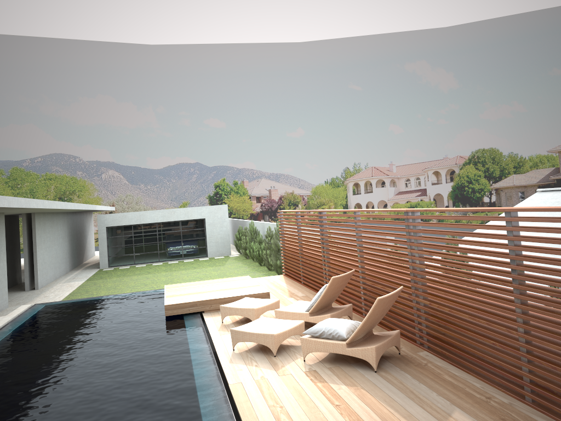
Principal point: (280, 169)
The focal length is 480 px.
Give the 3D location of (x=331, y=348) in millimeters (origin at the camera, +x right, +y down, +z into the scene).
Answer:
(601, 2100, 5681)

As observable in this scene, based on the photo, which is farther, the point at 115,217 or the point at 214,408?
the point at 115,217

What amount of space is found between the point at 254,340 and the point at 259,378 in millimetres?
919

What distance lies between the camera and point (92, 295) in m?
16.2

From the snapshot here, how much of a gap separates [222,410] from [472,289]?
282 centimetres

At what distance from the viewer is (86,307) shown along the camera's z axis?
1077cm

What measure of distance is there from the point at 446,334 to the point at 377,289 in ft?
5.80

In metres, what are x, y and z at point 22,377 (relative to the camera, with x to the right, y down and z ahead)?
(-3.30, 2.66, 6.19)

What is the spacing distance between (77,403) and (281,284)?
6.84 metres

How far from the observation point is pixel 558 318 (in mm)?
3863

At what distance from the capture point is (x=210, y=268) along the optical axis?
2101 centimetres

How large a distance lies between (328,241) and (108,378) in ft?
15.4

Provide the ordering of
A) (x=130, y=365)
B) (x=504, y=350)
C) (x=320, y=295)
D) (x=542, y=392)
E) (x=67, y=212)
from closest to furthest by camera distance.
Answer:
(x=542, y=392)
(x=504, y=350)
(x=130, y=365)
(x=320, y=295)
(x=67, y=212)

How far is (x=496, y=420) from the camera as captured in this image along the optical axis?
4.05 meters

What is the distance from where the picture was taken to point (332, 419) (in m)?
4.32

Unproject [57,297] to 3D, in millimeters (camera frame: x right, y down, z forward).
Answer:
(-7541, 4306, 16353)

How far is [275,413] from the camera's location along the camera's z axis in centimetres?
453

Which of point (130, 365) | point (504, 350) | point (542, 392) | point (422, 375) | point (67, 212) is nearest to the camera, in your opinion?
point (542, 392)

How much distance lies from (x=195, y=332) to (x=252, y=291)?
205 cm

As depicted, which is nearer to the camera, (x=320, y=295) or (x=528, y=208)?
(x=528, y=208)

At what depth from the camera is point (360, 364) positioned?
565cm

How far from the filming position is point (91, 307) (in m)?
10.7

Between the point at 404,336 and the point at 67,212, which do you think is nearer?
the point at 404,336
